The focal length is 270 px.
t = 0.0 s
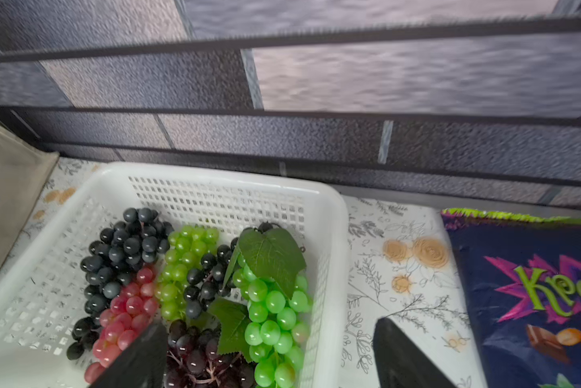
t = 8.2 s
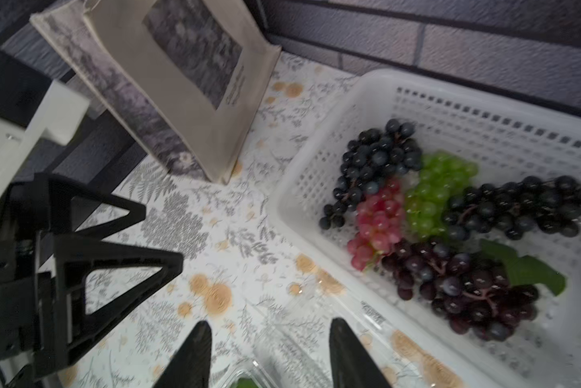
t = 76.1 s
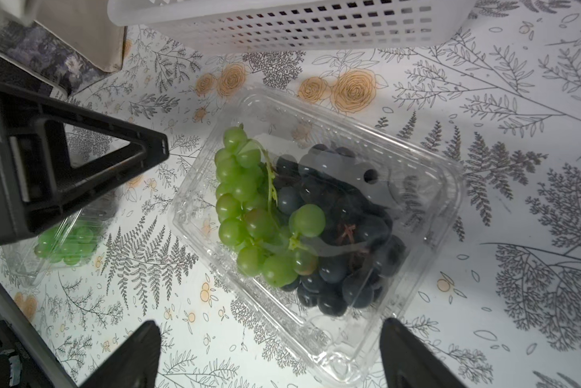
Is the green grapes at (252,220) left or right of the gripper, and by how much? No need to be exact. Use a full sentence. Lining my fingers up with the green grapes at (252,220) takes a sideways move of 0.01 meters left.
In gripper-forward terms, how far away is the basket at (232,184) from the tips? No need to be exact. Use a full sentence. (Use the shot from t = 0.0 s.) The axial distance from the jaws to the basket at (232,184) is 0.22 meters.
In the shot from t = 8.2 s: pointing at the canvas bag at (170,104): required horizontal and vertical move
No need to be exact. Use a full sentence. The in-plane displacement between the gripper axis and the canvas bag at (170,104) amounts to 0.15 meters left and 0.00 meters up.
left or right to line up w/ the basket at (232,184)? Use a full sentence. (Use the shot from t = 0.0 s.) For alignment with the basket at (232,184), the direction of travel is left.
